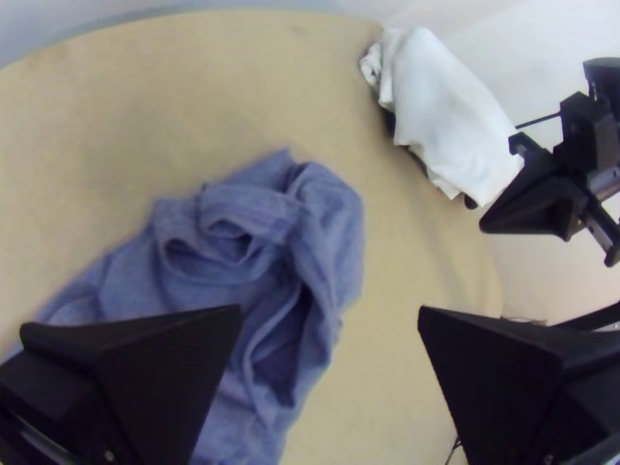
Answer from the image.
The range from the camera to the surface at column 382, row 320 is 0.324m.
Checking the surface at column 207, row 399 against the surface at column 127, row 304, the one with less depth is the surface at column 207, row 399.
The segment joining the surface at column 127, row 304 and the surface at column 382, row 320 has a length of 0.266m.
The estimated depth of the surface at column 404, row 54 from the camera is 0.351m.
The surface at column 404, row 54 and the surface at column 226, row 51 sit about 0.246m from each other.
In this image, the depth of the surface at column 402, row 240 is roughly 0.379m.
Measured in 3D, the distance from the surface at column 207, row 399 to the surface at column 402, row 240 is 0.343m.
